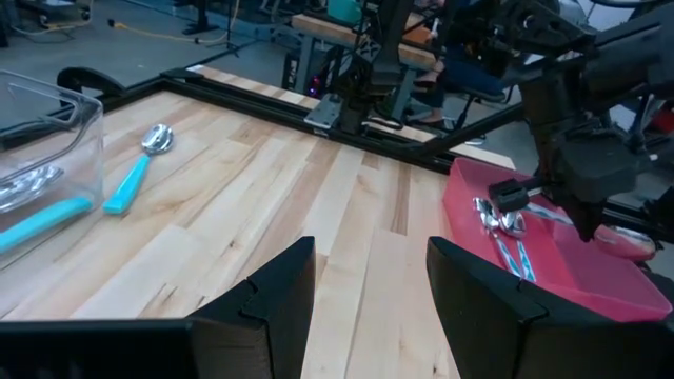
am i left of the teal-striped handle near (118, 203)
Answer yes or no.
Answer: no
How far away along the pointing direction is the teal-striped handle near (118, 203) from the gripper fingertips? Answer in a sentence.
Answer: Ignoring sideways offset, the teal-striped handle near (118, 203) is ahead of the fingertips along the tool axis by 23.4 cm.
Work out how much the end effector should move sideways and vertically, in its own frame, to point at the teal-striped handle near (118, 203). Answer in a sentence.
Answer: It's 24.5 cm left and 7.7 cm down in the gripper's frame.
